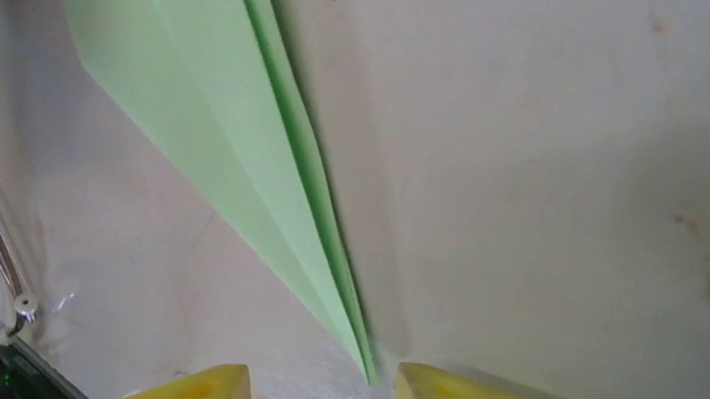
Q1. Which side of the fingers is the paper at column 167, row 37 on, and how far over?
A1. Left 4.0 centimeters.

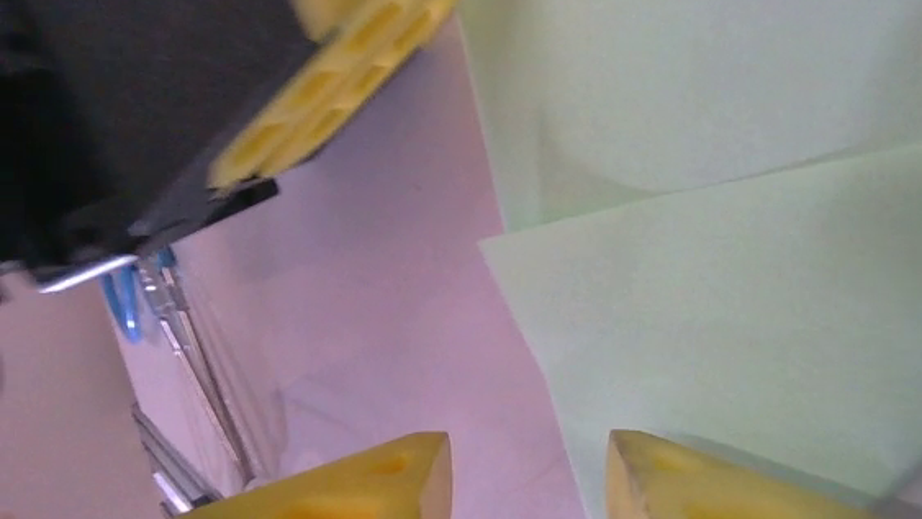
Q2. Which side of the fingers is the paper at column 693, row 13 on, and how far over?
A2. Right 2.1 centimeters.

